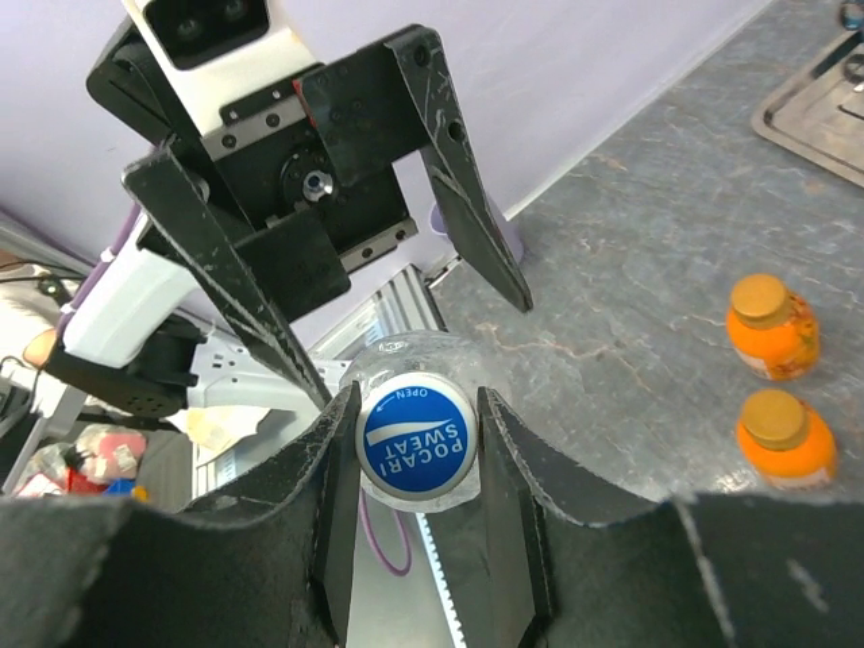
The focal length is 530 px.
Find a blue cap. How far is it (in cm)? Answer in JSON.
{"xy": [419, 421], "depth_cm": 12.9}
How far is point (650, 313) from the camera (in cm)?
59.2
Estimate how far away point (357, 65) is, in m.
0.217
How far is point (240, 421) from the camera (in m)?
0.931
